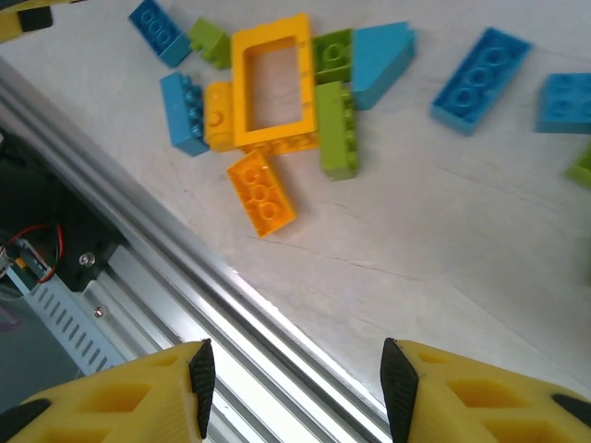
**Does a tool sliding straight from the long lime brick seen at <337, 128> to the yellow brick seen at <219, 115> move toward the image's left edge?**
yes

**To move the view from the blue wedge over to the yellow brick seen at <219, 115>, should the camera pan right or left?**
left

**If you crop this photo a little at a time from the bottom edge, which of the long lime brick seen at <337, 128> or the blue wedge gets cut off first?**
the long lime brick

